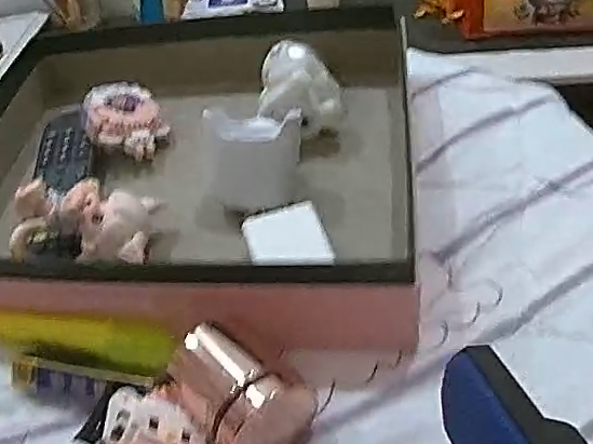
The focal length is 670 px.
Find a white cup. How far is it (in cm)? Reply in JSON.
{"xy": [251, 161], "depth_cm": 35.8}
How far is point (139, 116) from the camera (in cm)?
43.9
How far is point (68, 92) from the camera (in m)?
0.523
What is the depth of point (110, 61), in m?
0.503
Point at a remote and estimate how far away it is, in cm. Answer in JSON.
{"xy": [62, 158], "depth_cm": 43.5}
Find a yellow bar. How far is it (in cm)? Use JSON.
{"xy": [80, 341], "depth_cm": 32.0}
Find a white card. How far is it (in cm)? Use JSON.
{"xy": [288, 239], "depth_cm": 33.2}
